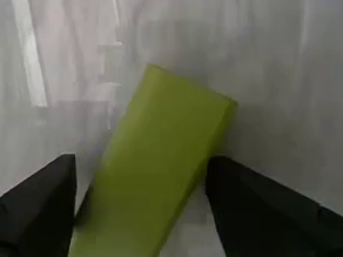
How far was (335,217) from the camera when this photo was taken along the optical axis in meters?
0.077

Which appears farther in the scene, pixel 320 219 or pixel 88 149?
pixel 88 149

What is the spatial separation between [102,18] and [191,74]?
0.029 meters

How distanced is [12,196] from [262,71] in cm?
7.1

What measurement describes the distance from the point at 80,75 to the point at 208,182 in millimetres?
46

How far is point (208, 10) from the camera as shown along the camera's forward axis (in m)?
0.102

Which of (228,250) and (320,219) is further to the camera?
(228,250)

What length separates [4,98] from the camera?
10.3cm

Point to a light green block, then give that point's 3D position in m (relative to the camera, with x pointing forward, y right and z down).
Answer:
(123, 229), at (0.098, -0.012, 0.026)

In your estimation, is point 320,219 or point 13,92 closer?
point 320,219

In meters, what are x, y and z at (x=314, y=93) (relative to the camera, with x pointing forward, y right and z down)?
(0.108, 0.036, -0.009)

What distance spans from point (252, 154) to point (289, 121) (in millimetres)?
13

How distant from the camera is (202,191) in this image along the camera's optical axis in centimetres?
11.2

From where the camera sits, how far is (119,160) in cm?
9.5

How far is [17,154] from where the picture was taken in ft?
0.348

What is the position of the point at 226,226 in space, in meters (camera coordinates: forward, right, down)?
(0.099, 0.013, 0.024)

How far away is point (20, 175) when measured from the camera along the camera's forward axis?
10.7 centimetres

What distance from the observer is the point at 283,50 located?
105 mm
